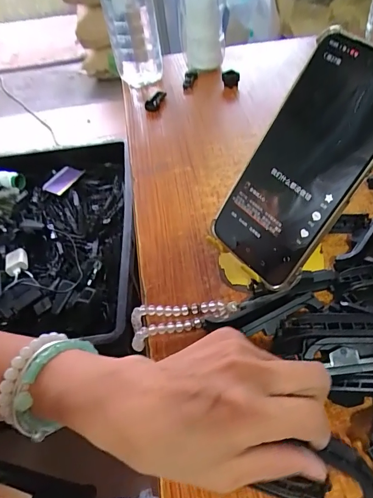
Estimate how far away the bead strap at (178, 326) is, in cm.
30.1
